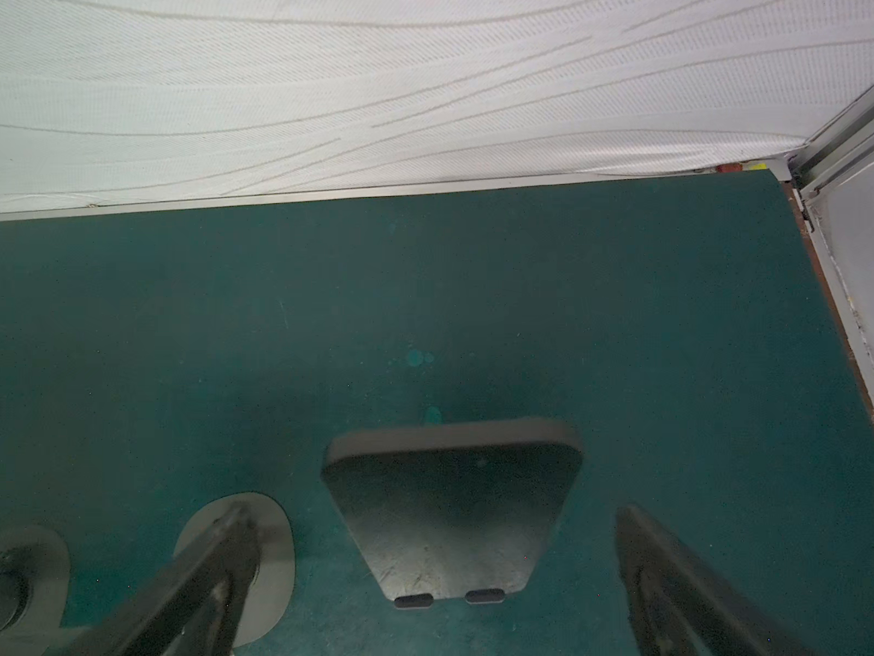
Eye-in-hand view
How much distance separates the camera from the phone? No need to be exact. 11 cm.
